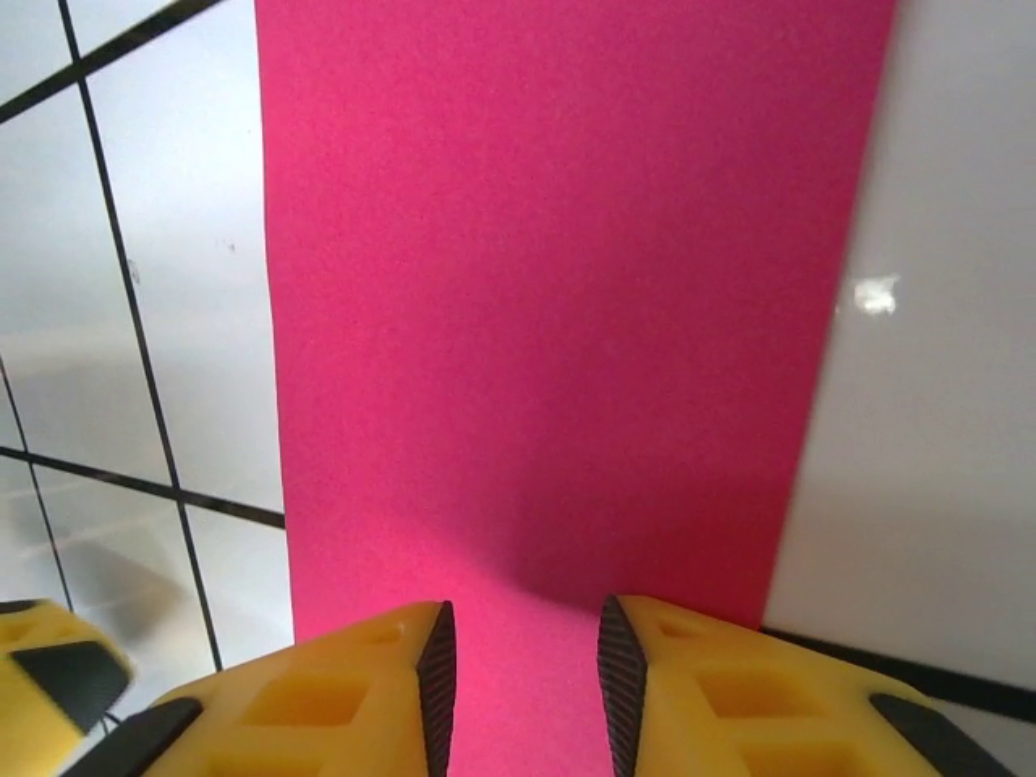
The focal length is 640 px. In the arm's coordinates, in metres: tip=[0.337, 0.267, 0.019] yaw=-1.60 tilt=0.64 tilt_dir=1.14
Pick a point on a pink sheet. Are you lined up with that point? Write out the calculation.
Pink sheet: at (559, 217)
Spot straight below the gripper: (556, 609)
Error right in the image ~ 0.002 m
Error up in the image ~ 0.058 m
Image right, in the arm's axes = (cos(yaw), sin(yaw)) = (cos(-1.60), sin(-1.60)) = (-0.029, -1.000)
Image up, in the arm's axes = (-sin(yaw), cos(yaw)) = (1.000, -0.029)
Move = error right * image right + error up * image up = 0.002 * (-0.029, -1.000) + 0.058 * (1.000, -0.029) = (0.058, -0.004) m
Target = tip + move = (0.337, 0.267) + (0.058, -0.004) = (0.395, 0.263) m
Distance to move = sqrt(0.058**2 + (-0.004)**2) = 0.058 m
Lined up (within 0.02 m)? 0.058 >= 0.02, so no
